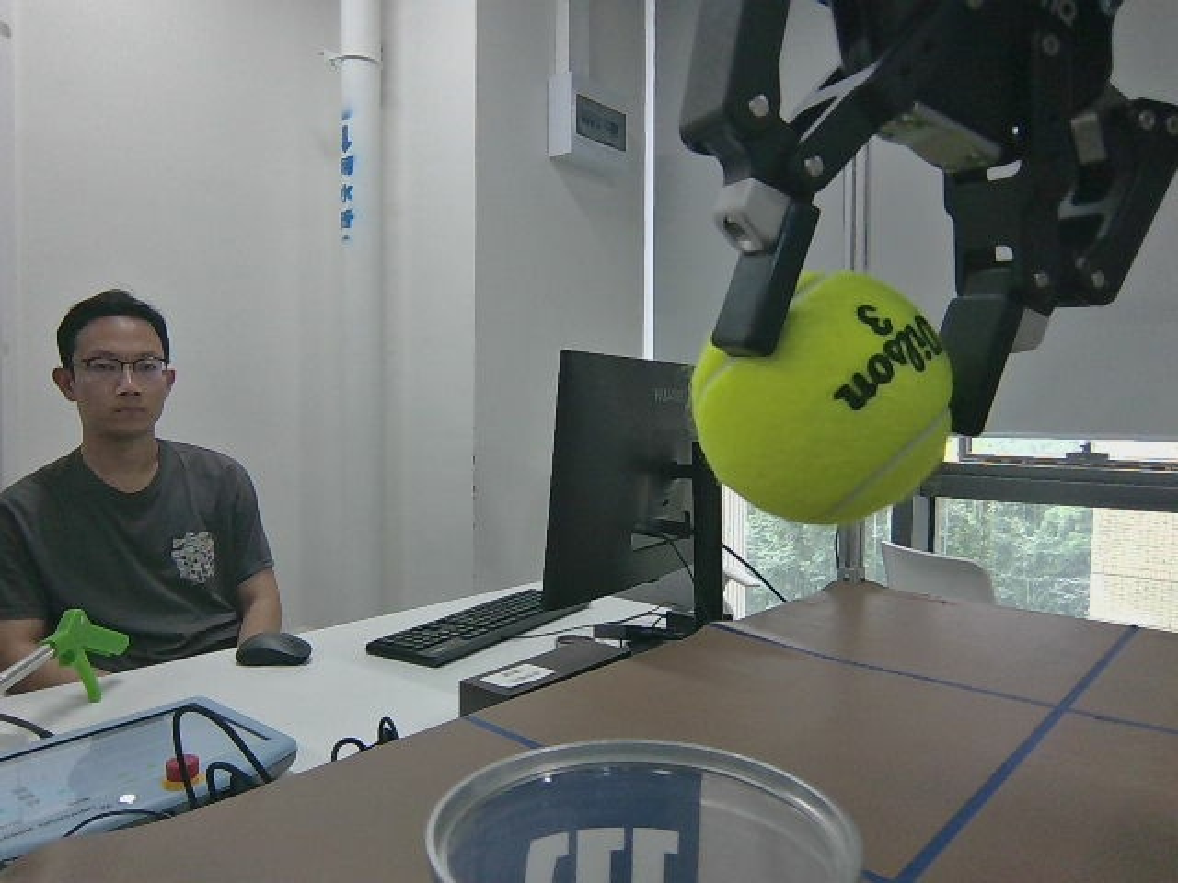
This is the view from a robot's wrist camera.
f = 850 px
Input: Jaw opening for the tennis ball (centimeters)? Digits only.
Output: 6.5
